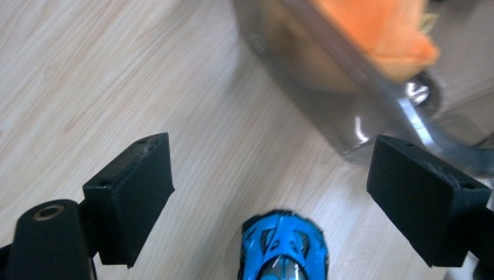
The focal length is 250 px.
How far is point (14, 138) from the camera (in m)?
0.24
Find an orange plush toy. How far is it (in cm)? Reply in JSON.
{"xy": [380, 22], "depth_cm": 15.1}
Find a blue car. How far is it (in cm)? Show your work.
Location: (283, 254)
Edges: (242, 245), (325, 245)
Size in the image = 325 − 242 = 83 px
Real size ≈ 6.4 cm
Distance from the camera = focal length × real size ÷ size in the image = 250 × 6.4 ÷ 83 = 19.3 cm
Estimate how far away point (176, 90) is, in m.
0.25
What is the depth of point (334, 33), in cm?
12.2
